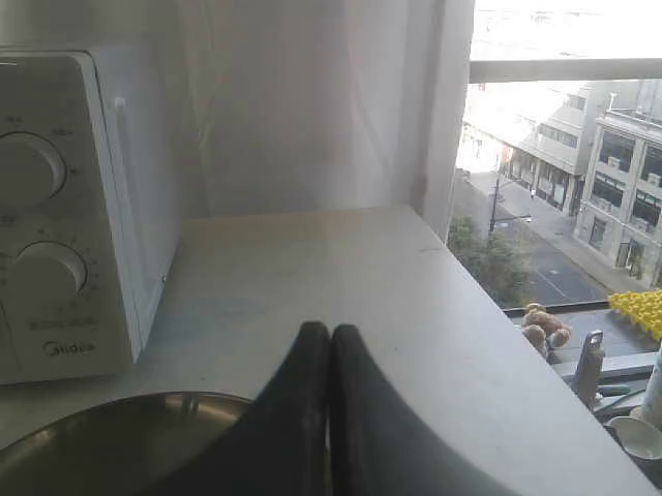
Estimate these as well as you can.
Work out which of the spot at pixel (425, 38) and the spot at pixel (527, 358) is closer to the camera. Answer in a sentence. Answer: Comparing how far the spot at pixel (425, 38) and the spot at pixel (527, 358) are from the camera, the nearer is the spot at pixel (527, 358).
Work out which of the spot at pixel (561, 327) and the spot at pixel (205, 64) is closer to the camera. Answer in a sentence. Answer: Comparing how far the spot at pixel (561, 327) and the spot at pixel (205, 64) are from the camera, the nearer is the spot at pixel (205, 64).
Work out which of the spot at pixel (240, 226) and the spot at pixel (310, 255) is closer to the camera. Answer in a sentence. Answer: Comparing how far the spot at pixel (240, 226) and the spot at pixel (310, 255) are from the camera, the nearer is the spot at pixel (310, 255).
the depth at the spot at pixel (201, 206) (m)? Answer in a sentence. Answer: The camera depth at the spot at pixel (201, 206) is 0.74 meters.
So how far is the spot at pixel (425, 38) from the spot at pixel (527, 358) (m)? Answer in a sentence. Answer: Taking depth into account, the spot at pixel (425, 38) and the spot at pixel (527, 358) are 0.48 meters apart.
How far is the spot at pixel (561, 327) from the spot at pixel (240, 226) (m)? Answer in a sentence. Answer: Taking depth into account, the spot at pixel (561, 327) and the spot at pixel (240, 226) are 1.05 meters apart.
